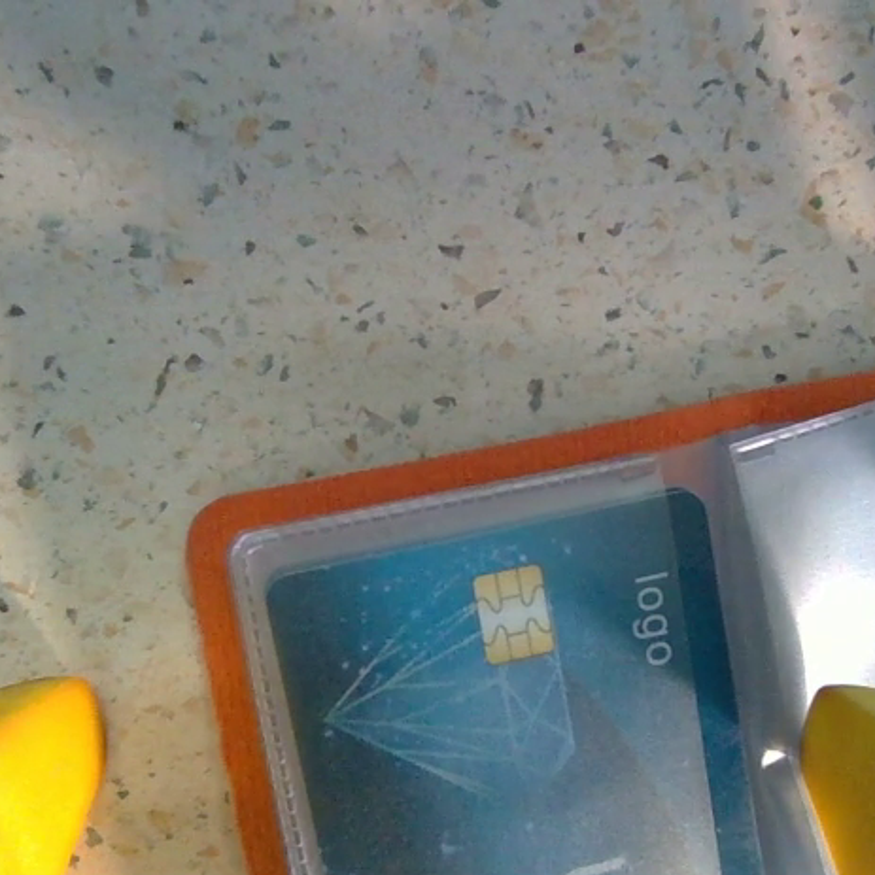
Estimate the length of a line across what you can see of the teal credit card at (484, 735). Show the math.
Actual span: about 5.7 cm
Endpoints: (301, 764), (732, 696)
Span in pixels = sqrt((732 - 301)^2 + (764 - 696)^2) = 436 px
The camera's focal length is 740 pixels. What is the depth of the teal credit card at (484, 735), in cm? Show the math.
Distance = focal length * actual span / span in pixels = 740 * 5.7 / 436 = 9.7 cm
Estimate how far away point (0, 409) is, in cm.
9.1
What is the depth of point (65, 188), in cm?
9.1
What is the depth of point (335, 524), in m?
0.096
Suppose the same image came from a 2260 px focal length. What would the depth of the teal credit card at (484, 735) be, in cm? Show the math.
Distance = focal length * actual span / span in pixels = 2260 * 5.7 / 436 = 29.5 cm
